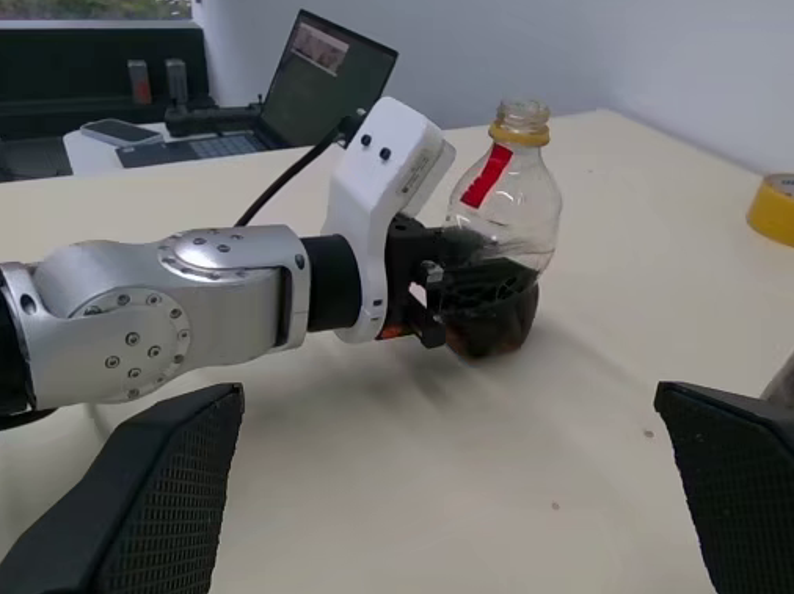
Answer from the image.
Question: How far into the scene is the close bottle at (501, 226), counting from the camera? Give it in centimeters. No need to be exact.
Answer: about 34 cm

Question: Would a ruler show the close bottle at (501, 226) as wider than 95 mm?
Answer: no

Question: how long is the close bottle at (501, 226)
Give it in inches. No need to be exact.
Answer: about 6 in

